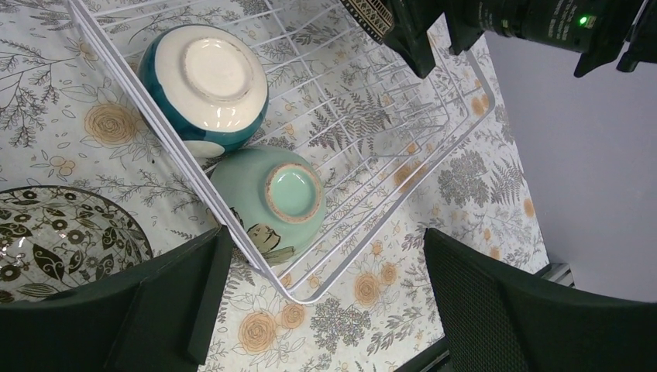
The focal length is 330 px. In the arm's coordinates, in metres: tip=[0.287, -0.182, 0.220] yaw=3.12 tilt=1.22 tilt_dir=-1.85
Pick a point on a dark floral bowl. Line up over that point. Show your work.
Dark floral bowl: at (62, 240)
Where the gripper would land: (249, 247)
Offset right in the image ≈ -0.107 m
Offset up in the image ≈ 0.006 m
Image right, in the arm's axes = (cos(yaw), sin(yaw)) = (cos(3.12), sin(3.12)) = (-1.000, 0.022)
Image up, in the arm's axes = (-sin(yaw), cos(yaw)) = (-0.022, -1.000)
Move = offset right × image right + offset up × image up = -0.107 × (-1.000, 0.022) + 0.006 × (-0.022, -1.000) = (0.107, -0.008) m
New position = tip + move = (0.287, -0.182) + (0.107, -0.008) = (0.394, -0.190) m
Length of the move = √(0.107² + (-0.008)²) = 0.107 m
Already lined up (within 0.02 m)? 0.107 ≥ 0.02, so no
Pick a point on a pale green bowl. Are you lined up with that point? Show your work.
Pale green bowl: at (283, 194)
Where the gripper would land: (249, 247)
Offset right in the image ≈ 0.038 m
Offset up in the image ≈ 0.049 m
Image right, in the arm's axes = (cos(yaw), sin(yaw)) = (cos(3.12), sin(3.12)) = (-1.000, 0.022)
Image up, in the arm's axes = (-sin(yaw), cos(yaw)) = (-0.022, -1.000)
Move = offset right × image right + offset up × image up = 0.038 × (-1.000, 0.022) + 0.049 × (-0.022, -1.000) = (-0.039, -0.048) m
New position = tip + move = (0.287, -0.182) + (-0.039, -0.048) = (0.248, -0.230) m
Length of the move = √((-0.039)² + (-0.048)²) = 0.062 m
Lined up (within 0.02 m)? 0.062 ≥ 0.02, so no
